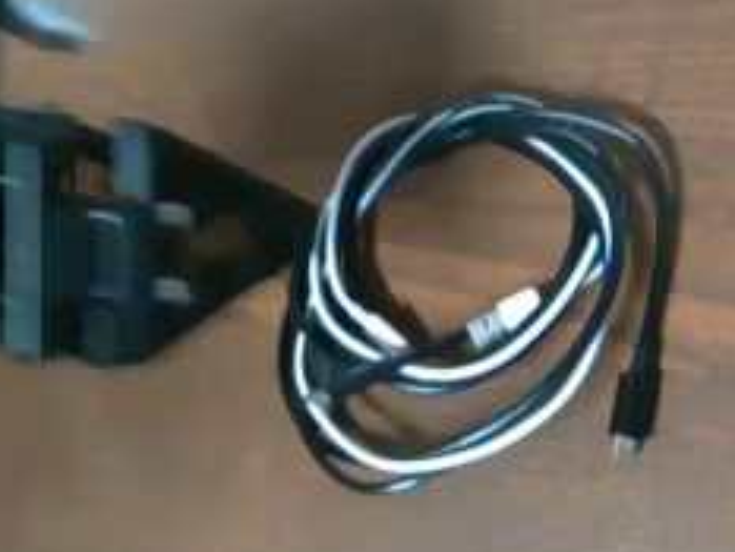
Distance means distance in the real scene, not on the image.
How far does the spot at x=673, y=358 sit from the spot at x=241, y=127? No need to be exact.
Answer:
21 cm
From the camera, how far is the spot at x=512, y=288? No need to be exact.
Answer:
36 cm
The spot at x=670, y=364 is how far from the camera? No need to be exact.
Answer:
33 cm
Is the spot at x=436, y=121 less than 80 cm out from the lens? Yes or no?
Answer:
Yes
From where this photo was taken, how far away is the spot at x=635, y=206? No need to be exact.
Answer:
35 cm
